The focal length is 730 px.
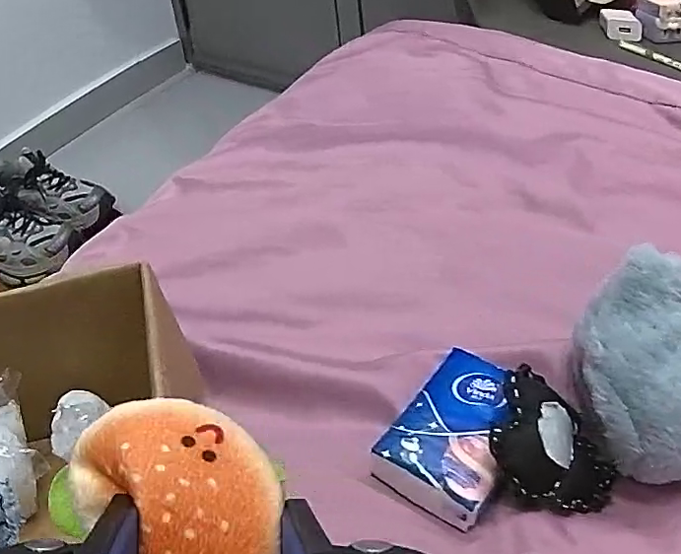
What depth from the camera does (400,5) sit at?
1.284 meters

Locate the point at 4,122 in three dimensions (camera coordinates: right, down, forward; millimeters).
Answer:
(-669, -326, 1361)

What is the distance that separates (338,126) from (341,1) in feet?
3.072

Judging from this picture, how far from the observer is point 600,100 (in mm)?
517

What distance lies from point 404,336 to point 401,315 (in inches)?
0.60

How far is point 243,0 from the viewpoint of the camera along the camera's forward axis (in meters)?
1.500

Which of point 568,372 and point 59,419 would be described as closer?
point 59,419

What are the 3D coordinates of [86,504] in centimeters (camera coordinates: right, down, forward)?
(-5.3, 4.8, 14.3)

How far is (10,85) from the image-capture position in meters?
1.343

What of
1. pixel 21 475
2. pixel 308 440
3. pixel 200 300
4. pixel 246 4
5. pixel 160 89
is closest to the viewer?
pixel 21 475

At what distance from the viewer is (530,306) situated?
38.4 cm

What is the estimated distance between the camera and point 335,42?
1433 millimetres

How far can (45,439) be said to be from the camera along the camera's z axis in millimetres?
339

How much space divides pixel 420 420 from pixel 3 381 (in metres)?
0.188

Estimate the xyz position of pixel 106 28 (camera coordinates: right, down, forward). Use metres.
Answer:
(-0.492, -0.556, 1.493)

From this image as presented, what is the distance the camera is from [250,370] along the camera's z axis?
1.184 feet

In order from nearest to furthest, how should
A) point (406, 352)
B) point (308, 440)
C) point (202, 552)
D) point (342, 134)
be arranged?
point (202, 552) → point (308, 440) → point (406, 352) → point (342, 134)

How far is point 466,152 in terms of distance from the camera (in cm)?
48.0

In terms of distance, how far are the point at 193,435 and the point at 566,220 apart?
338mm

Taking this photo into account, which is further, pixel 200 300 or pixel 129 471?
pixel 200 300

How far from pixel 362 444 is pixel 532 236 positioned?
6.68 inches

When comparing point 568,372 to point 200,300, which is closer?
point 568,372

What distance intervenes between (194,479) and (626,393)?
0.197 m
